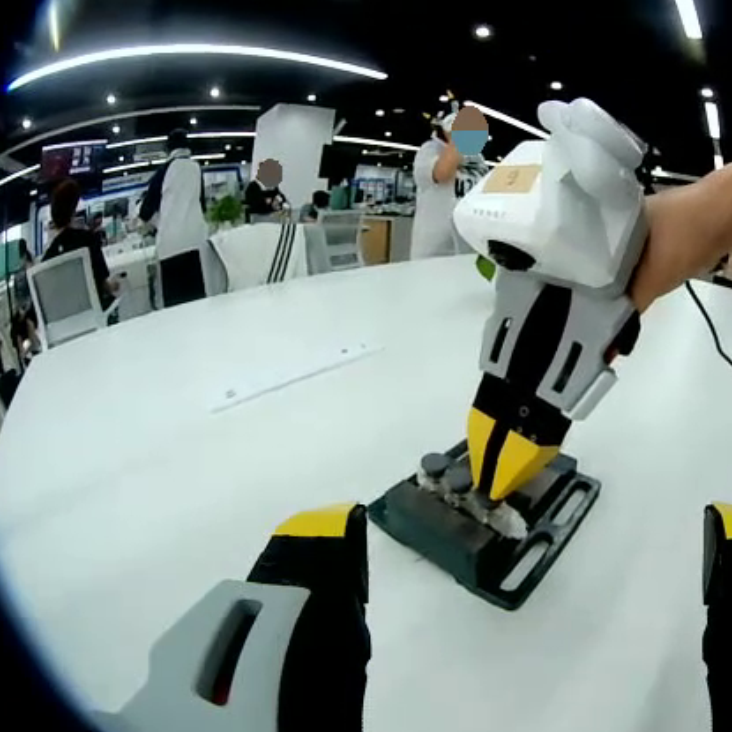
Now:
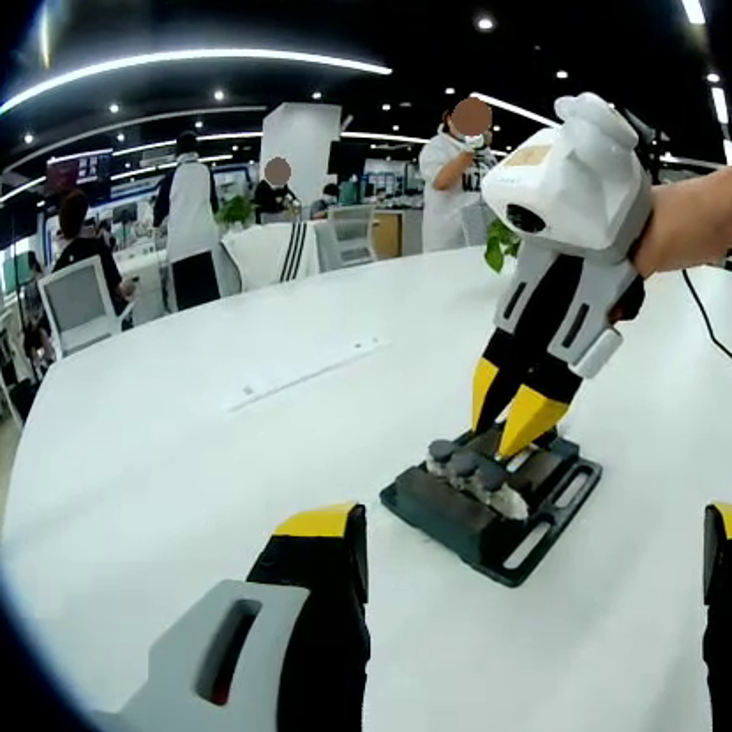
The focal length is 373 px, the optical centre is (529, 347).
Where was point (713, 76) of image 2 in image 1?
[707, 91]
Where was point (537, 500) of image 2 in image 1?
[534, 517]
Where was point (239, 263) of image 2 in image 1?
[226, 262]
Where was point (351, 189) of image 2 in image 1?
[342, 194]
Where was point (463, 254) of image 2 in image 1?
[453, 262]
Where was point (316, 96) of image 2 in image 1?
[311, 98]
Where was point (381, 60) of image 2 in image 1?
[377, 65]
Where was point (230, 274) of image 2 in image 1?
[217, 273]
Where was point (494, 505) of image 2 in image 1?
[492, 523]
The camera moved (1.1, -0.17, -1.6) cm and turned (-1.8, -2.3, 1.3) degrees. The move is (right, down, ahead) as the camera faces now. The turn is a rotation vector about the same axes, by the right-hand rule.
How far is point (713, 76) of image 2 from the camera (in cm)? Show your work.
Same point in image 1: (707, 91)
Lens distortion: too large to triangulate
Depth by eye ~ 314.6 cm
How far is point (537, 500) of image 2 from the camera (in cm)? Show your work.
Same point in image 1: (534, 517)
Lens distortion: too large to triangulate
Depth by eye ~ 27.7 cm
